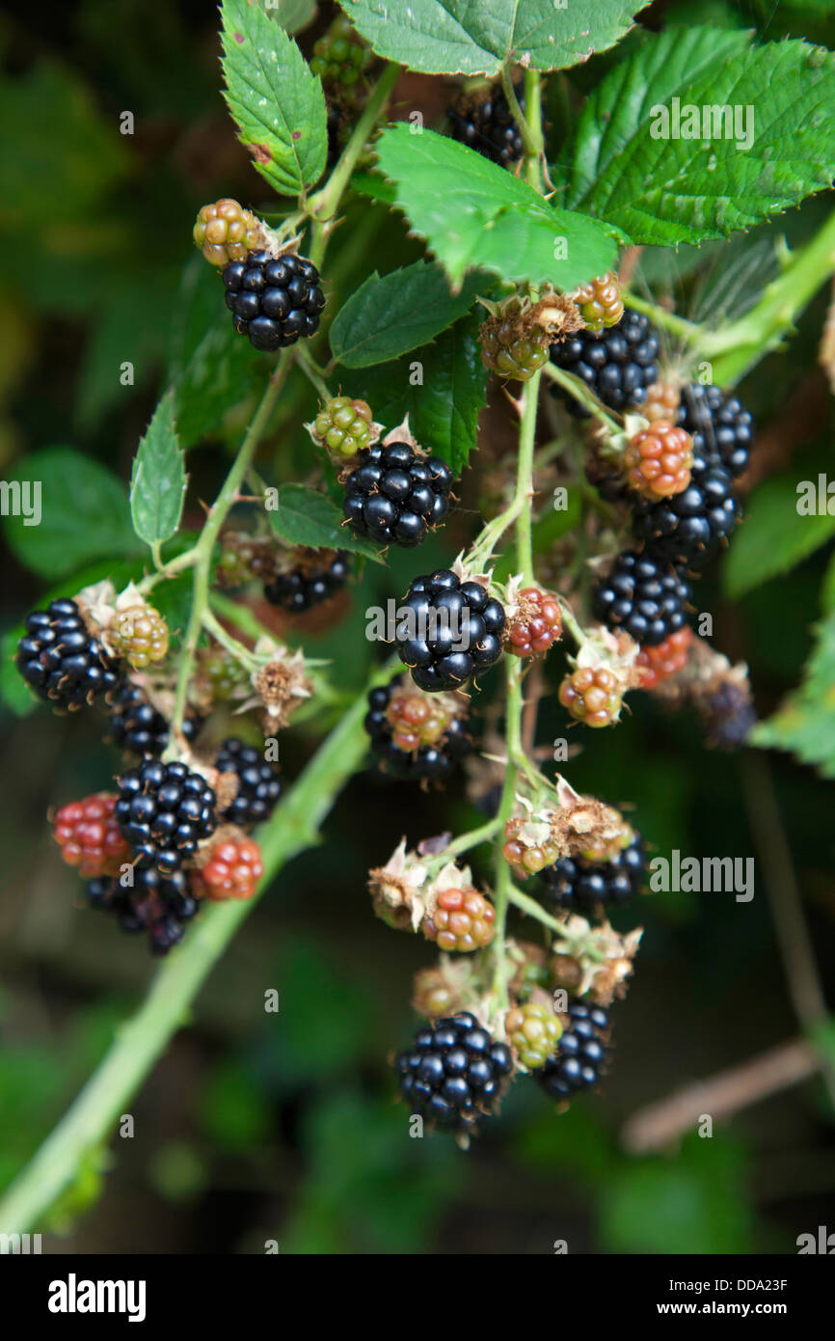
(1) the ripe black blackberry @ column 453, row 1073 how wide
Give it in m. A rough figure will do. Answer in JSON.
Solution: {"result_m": 0.02}
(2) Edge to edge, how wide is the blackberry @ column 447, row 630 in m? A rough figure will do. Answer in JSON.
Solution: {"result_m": 0.02}
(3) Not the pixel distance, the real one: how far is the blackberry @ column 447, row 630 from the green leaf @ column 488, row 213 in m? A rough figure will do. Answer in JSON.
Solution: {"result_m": 0.06}
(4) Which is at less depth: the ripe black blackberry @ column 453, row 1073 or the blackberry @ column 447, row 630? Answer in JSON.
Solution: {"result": "blackberry"}
